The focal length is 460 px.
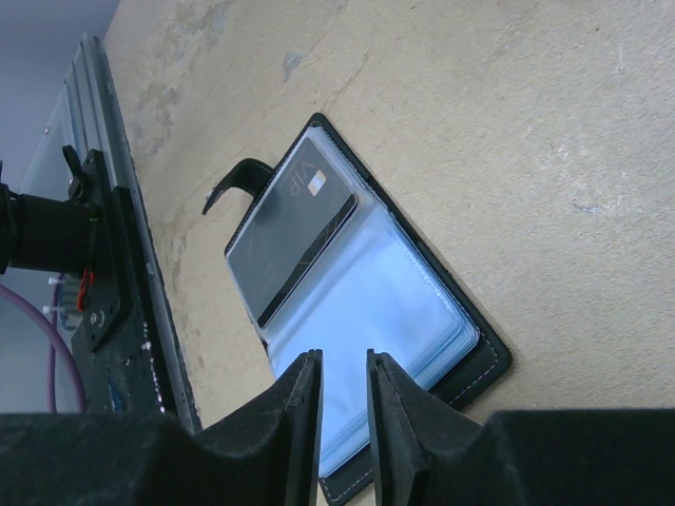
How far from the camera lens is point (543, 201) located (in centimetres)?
15.3

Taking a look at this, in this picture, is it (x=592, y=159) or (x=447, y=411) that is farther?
(x=592, y=159)

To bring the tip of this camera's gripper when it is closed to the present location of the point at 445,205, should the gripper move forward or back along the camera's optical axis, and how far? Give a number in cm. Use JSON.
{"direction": "forward", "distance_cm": 3.3}

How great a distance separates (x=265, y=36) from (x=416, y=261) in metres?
0.20

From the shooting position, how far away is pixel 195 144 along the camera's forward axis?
334 mm

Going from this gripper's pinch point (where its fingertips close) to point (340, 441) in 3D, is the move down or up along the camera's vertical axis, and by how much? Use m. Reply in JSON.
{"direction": "down", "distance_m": 0.050}

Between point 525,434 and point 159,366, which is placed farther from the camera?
point 159,366

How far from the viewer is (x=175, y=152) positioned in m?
0.36

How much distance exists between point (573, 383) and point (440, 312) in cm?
4.8

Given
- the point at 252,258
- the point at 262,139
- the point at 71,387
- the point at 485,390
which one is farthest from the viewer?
the point at 71,387

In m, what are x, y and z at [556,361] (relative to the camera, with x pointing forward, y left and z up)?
(0.143, -0.070, -0.034)

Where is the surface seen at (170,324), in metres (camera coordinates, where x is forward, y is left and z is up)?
(0.326, 0.118, -0.050)

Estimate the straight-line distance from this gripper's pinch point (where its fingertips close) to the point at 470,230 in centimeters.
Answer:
6.5

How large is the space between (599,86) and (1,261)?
1.331ft

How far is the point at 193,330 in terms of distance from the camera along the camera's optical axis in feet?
0.99

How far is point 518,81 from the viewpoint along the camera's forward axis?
0.545 ft

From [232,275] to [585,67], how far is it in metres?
0.20

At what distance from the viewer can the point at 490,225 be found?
165 mm

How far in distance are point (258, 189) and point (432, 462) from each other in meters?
0.23

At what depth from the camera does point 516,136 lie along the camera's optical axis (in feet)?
0.54

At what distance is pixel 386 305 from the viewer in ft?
0.60

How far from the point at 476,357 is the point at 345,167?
10.4 cm

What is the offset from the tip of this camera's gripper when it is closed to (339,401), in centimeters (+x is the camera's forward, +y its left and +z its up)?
(4.4, 0.2, -3.4)

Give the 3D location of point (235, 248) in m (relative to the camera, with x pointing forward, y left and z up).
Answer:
(0.263, 0.058, 0.003)

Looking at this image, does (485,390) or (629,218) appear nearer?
(629,218)

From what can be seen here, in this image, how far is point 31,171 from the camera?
0.65 metres

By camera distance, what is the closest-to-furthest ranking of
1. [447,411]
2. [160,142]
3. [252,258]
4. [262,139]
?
[447,411] < [252,258] < [262,139] < [160,142]
